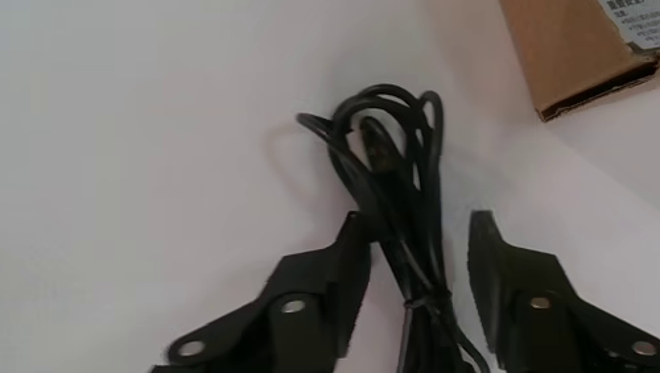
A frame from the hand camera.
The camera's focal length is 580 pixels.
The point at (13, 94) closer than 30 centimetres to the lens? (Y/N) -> Y
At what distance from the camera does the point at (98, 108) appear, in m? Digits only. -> 0.162
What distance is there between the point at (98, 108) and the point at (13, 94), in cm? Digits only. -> 2.0
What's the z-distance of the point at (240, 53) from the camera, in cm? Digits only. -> 17.5
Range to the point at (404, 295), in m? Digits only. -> 0.177
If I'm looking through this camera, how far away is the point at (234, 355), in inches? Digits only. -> 4.4
